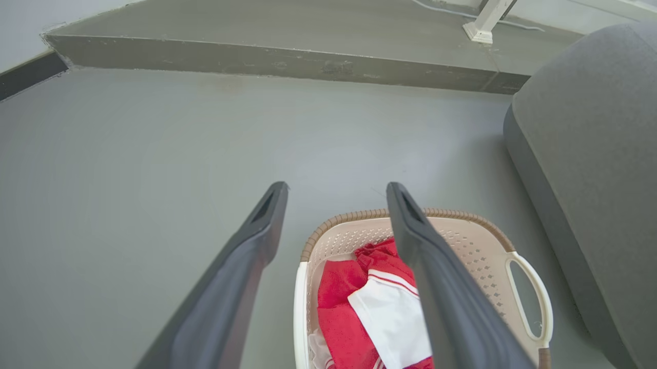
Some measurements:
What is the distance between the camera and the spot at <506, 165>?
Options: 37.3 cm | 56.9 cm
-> 56.9 cm
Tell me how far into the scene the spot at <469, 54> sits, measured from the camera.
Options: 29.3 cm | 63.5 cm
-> 63.5 cm
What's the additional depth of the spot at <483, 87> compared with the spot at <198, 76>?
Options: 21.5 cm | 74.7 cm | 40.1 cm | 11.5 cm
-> 11.5 cm
